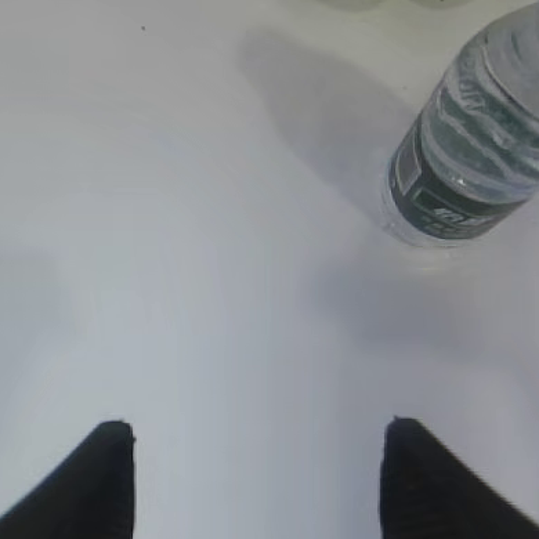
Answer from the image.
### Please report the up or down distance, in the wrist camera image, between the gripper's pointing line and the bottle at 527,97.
Up 5.2 centimetres

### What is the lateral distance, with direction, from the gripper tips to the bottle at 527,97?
Right 8.6 centimetres

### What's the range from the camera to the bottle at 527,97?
21.8 centimetres

